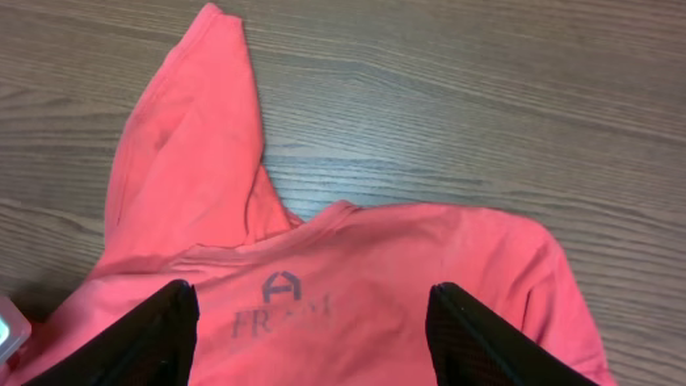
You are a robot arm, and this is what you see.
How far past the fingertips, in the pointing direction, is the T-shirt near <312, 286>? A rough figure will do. 10 inches.
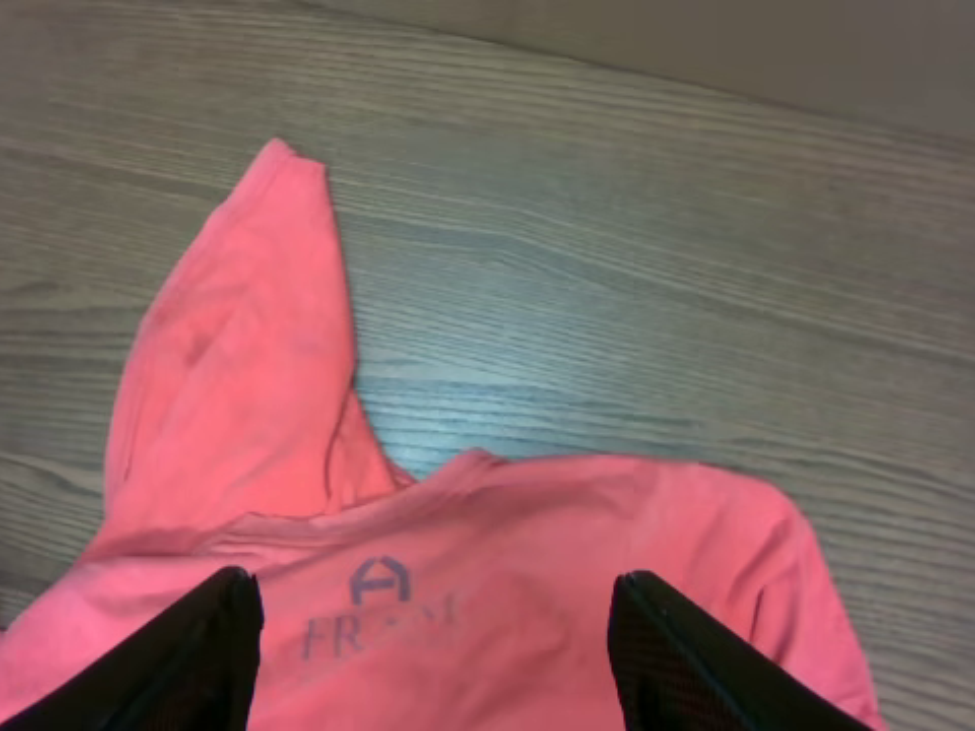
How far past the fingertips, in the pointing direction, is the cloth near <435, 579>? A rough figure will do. 10 inches.
